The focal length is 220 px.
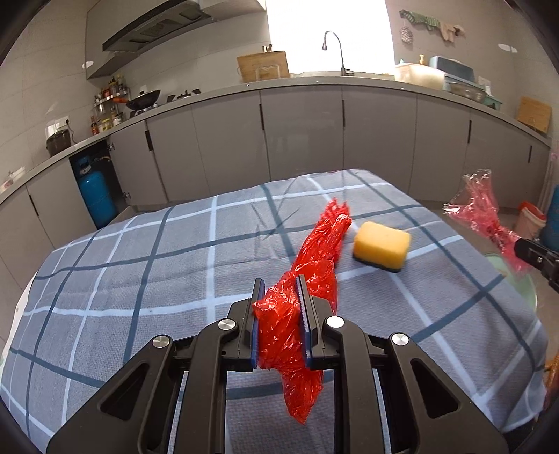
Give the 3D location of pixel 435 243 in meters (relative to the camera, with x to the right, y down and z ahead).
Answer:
(0.231, 0.022, 0.254)

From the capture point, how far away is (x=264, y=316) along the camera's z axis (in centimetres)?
8.4

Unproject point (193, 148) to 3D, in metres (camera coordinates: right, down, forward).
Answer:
(-0.525, -0.505, 1.211)

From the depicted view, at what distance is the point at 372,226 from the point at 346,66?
1574 mm

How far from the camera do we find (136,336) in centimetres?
18.2

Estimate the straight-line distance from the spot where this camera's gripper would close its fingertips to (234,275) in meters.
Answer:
0.133

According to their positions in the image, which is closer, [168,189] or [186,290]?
[186,290]

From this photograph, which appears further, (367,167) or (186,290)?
(367,167)

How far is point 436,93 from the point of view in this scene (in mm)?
746

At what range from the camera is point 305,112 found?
3.284ft

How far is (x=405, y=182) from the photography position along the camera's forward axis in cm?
110.9

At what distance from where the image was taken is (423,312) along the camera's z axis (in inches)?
6.95

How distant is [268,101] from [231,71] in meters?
0.748

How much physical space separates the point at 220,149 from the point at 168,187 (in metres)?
0.523

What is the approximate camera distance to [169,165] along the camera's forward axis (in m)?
1.306

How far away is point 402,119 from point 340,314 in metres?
1.149

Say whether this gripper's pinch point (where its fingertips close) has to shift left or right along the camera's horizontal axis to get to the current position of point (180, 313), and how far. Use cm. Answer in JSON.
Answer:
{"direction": "left", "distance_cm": 10.8}

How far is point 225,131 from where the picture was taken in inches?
44.37

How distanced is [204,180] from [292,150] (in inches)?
23.90

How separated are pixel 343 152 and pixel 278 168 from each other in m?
0.385

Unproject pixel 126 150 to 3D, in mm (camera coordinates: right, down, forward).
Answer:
(-1137, -597, 1266)

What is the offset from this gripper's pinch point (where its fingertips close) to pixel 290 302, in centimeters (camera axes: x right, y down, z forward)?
(0.6, -0.2, -3.9)

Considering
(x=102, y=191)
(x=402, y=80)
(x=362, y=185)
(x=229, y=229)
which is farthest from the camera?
(x=102, y=191)

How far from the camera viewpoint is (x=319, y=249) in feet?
0.464

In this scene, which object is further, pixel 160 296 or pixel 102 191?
pixel 102 191

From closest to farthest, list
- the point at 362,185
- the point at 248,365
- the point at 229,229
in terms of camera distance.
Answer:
the point at 248,365, the point at 229,229, the point at 362,185

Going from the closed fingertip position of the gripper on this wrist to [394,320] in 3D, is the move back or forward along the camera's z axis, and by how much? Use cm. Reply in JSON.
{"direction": "forward", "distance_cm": 4.7}
